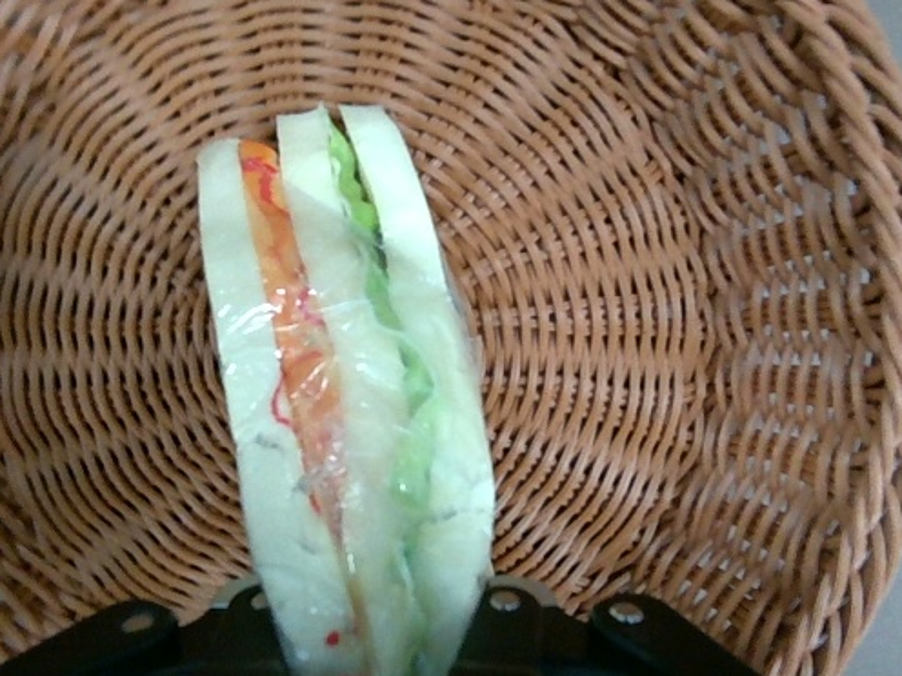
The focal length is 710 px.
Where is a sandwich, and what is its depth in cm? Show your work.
Location: (350, 373)
Edge pixels: (236, 449), (481, 411)
Size in pixels = √((481 - 236)² + (449 - 411)²) = 248 px
Real size ≈ 4.2 cm
Distance from the camera = focal length × real size / size in pixels = 710 × 4.2 / 248 = 12.0 cm
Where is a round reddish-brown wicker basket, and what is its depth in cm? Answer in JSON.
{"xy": [641, 82], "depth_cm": 19.2}
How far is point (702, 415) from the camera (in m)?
0.21
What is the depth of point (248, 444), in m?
0.12
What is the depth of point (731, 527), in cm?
19.4
